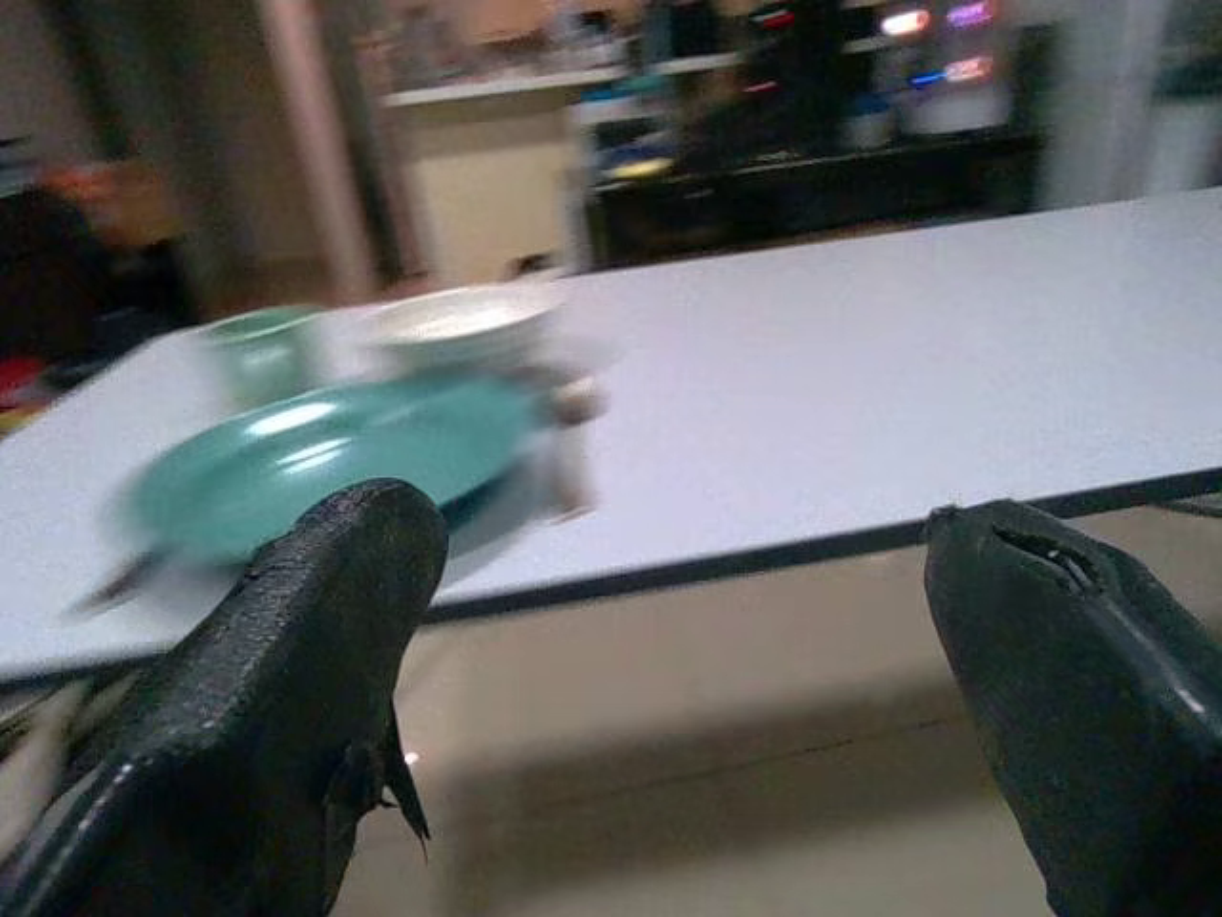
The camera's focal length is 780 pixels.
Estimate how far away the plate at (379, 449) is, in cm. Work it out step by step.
Actual span ≈ 22.4 cm
Edge pixels: (132, 514), (533, 410)
Apparent span = √((533 - 132)² + (514 - 410)²) = 414 px
Distance = focal length · actual span / apparent span = 780 · 22.4 / 414 = 42.2 cm
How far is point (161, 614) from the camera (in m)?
0.373
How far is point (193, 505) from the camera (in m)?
0.429
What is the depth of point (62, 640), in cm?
36.7
